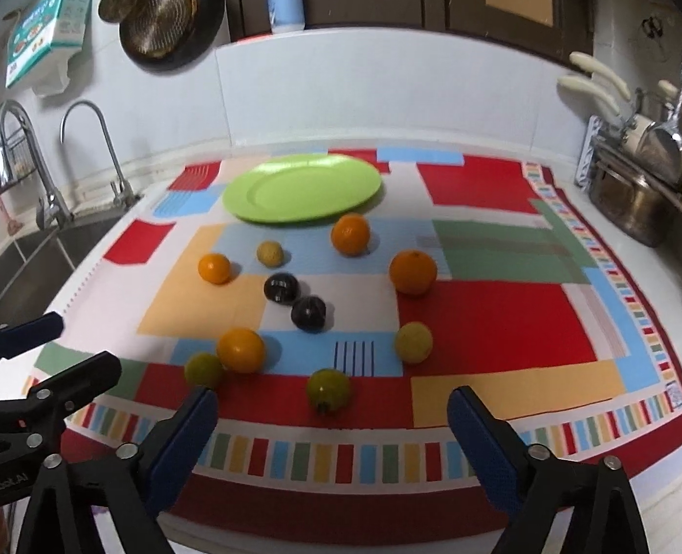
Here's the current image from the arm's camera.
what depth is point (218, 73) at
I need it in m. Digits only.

0.421

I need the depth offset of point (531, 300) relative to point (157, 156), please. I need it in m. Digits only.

-0.279

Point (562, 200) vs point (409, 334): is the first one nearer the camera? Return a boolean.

False

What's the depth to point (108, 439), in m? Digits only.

0.152

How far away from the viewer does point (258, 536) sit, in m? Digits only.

0.117

